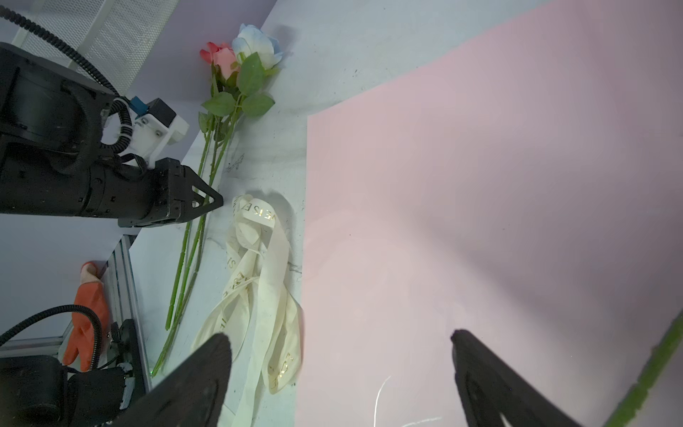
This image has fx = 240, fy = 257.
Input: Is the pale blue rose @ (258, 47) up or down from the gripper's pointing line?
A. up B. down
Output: A.
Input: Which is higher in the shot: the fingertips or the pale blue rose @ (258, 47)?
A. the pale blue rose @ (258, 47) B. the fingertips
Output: A.
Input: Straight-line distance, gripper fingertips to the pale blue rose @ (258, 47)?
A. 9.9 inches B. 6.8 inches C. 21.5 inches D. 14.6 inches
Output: D.
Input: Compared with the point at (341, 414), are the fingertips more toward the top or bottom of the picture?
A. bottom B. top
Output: B.
